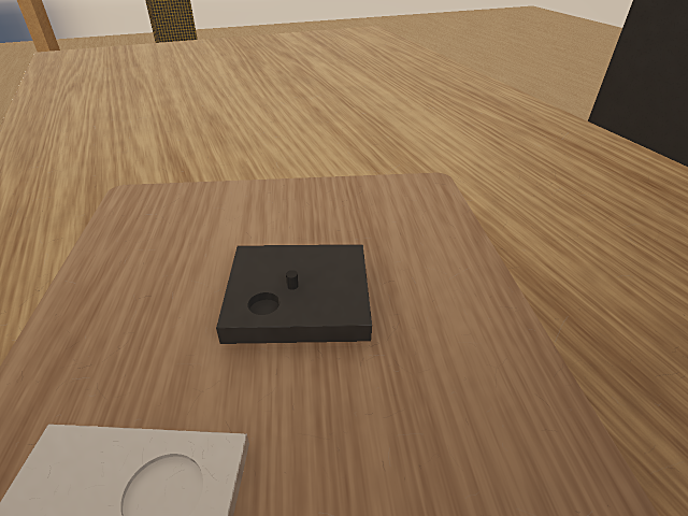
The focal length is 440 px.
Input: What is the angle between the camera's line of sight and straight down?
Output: 51°.
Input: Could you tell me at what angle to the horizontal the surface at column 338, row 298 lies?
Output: 0°.
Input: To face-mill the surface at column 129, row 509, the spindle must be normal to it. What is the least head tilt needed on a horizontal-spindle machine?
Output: 90°.
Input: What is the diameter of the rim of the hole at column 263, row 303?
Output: 2 cm.
